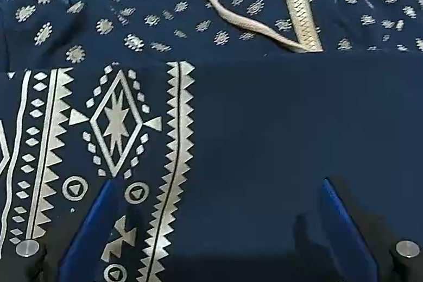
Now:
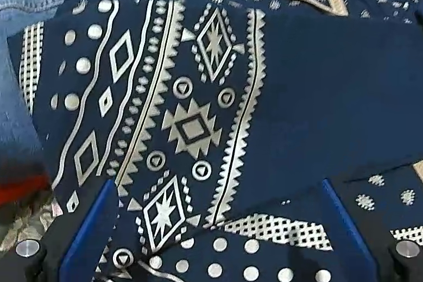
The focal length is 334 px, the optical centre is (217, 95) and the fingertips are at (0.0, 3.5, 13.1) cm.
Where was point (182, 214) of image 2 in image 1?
out of view
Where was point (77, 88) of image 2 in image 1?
out of view
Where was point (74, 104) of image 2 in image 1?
out of view
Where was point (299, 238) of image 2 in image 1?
out of view
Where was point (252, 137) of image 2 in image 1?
[177, 233]
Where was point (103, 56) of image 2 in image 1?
out of view
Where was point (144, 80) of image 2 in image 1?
[25, 183]
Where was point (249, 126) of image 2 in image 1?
[173, 219]
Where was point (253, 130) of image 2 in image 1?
[178, 224]
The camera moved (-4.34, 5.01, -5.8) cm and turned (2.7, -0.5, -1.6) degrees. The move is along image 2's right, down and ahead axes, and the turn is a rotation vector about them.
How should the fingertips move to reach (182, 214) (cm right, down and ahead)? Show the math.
Match in image 1: out of view, so can't triangulate
Depth by eye ≈ 18.4 cm
Right of the camera ≈ -2.1 cm
Down from the camera ≈ 6.9 cm
From the fingertips = (right, down, depth) - fingertips = (-2.1, 6.9, 18.4) - (0.0, 3.5, 13.1) = (-2.1, 3.4, 5.3) cm
If I closed now, would that point be between the fingertips? no
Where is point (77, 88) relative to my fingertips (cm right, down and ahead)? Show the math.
Match in image 1: out of view, so can't triangulate
Depth by eye ≈ 16.3 cm
Right of the camera ≈ -7.3 cm
Down from the camera ≈ -0.3 cm
From the fingertips = (right, down, depth) - fingertips = (-7.3, -0.3, 16.3) - (0.0, 3.5, 13.1) = (-7.3, -3.8, 3.2) cm
If I closed now, would that point be between the fingertips? no
